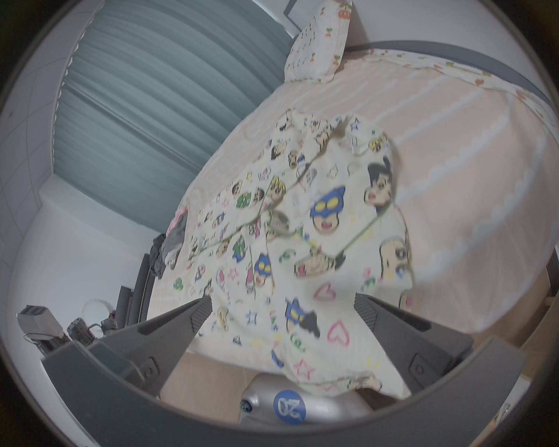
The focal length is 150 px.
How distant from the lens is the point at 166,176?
159.6 cm

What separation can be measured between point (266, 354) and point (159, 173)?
2173mm

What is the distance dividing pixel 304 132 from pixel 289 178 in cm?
12.9

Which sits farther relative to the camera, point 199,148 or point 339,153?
point 199,148

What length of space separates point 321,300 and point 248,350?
15.4cm

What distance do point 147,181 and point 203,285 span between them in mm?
2112

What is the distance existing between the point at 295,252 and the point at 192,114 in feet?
5.77

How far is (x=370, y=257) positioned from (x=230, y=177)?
534mm

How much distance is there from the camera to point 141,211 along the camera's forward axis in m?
1.85

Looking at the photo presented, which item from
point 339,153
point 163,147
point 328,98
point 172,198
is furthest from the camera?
point 172,198

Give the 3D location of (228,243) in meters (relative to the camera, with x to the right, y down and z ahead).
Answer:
(-0.114, 0.043, 0.327)

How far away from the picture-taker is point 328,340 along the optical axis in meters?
0.11

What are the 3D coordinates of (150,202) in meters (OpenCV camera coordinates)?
(-1.893, -0.315, 1.794)

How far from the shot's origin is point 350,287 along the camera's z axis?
12.2cm

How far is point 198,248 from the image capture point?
423 millimetres

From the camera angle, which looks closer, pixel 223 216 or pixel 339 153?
pixel 339 153

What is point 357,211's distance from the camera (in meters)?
0.14

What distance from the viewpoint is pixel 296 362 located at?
0.13m

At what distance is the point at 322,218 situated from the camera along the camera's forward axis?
0.16m

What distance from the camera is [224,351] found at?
21.0 centimetres

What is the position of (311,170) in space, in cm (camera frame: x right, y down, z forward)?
(5.4, -8.9, 23.9)

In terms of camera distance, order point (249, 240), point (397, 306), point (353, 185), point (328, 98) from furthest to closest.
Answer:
point (328, 98)
point (249, 240)
point (353, 185)
point (397, 306)

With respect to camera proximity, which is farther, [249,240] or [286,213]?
[249,240]
